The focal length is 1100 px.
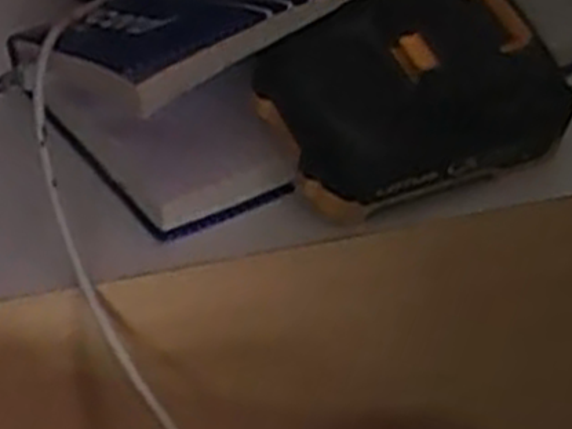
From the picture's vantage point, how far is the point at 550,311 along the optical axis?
1.466 ft

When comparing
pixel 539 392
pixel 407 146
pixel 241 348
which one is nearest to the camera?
pixel 407 146

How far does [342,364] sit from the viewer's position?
44.4 cm

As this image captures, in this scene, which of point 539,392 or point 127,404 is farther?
point 539,392

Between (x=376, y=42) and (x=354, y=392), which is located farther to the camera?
(x=354, y=392)

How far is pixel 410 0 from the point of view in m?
0.41

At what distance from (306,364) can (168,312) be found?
0.07 meters

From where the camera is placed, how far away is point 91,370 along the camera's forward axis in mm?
408

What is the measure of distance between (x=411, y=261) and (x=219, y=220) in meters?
0.07

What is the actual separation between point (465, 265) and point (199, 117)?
0.12 m

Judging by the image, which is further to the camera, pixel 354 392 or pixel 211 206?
pixel 354 392

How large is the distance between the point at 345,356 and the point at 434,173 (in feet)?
0.29

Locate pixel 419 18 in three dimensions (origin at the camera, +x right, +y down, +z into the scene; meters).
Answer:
(0.050, -0.073, 0.409)

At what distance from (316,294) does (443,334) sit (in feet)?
0.21

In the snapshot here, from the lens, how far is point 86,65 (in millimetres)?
413

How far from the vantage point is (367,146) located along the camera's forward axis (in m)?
0.40

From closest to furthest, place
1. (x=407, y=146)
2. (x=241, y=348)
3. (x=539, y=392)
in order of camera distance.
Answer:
(x=407, y=146) < (x=241, y=348) < (x=539, y=392)

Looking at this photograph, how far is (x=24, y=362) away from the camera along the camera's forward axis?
402mm

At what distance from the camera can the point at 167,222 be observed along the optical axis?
1.337ft

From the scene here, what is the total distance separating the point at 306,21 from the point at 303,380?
0.469 feet

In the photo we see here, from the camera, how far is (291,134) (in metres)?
0.42

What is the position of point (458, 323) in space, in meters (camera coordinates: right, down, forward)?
(0.071, 0.045, 0.446)

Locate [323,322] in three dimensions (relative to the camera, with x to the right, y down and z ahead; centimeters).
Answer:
(1.5, 4.2, 42.7)
